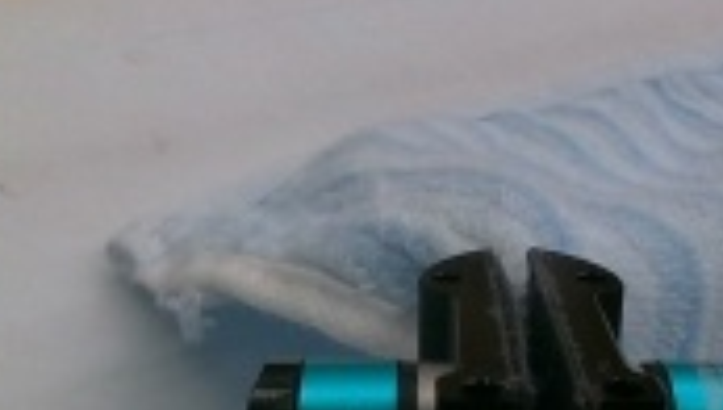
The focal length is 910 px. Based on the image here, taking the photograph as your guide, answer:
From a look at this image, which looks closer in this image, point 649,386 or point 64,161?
point 649,386

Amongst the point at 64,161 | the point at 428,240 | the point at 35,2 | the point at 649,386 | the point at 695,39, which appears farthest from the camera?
the point at 695,39

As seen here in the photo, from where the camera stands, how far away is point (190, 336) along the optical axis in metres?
0.175

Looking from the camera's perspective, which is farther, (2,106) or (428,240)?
(2,106)

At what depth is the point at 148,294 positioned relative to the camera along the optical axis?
0.181 m

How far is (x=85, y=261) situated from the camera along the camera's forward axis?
7.26 inches

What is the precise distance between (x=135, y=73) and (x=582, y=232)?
0.391ft

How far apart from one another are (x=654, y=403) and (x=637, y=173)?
0.150 meters

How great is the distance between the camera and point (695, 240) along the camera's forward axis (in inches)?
6.68

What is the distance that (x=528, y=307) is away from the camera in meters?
0.099

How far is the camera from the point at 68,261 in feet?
0.603

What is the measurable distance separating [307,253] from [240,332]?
0.026m

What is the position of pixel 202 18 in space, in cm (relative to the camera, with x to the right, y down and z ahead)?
(-4.1, -4.9, 24.9)

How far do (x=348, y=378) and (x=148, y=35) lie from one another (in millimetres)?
176

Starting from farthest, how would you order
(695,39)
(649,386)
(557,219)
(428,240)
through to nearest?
1. (695,39)
2. (557,219)
3. (428,240)
4. (649,386)

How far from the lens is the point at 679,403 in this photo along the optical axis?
7.6cm

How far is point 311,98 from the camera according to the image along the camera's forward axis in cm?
23.4

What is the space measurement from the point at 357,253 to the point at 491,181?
0.140ft

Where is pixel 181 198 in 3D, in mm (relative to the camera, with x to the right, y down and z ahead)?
(-39, -1, 201)

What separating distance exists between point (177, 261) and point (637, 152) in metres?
0.114

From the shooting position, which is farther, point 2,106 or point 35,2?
point 35,2

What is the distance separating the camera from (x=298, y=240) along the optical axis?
167 mm

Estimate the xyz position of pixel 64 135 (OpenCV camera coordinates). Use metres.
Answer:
(-0.066, -0.015, 0.209)
